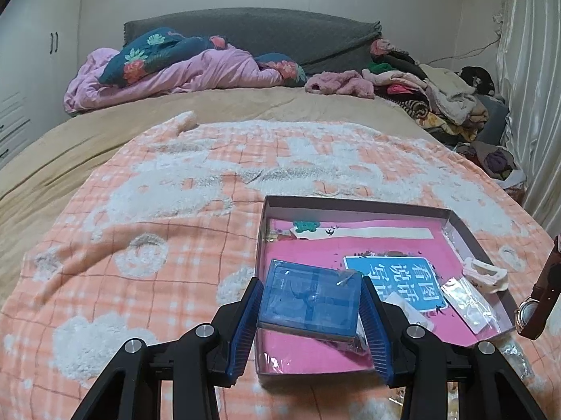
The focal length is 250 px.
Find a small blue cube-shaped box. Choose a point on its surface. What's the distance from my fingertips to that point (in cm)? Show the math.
Where the fingertips would meet: pixel (308, 289), depth ≈ 13.1 cm
Small blue cube-shaped box: pixel (312, 301), depth ≈ 9.7 cm
Ahead = object depth - fingertip depth = 9.7 - 13.1 = -3.4 cm
Right of the fingertips ≈ 0.2 cm
Down from the fingertips ≈ -0.3 cm
Total distance = √(ahead² + right² + down²) = √((-3.4)² + 0.2² + (-0.3)²) = 3.4 cm
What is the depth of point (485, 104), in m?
1.424
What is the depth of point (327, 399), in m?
0.172
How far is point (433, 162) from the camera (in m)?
0.644
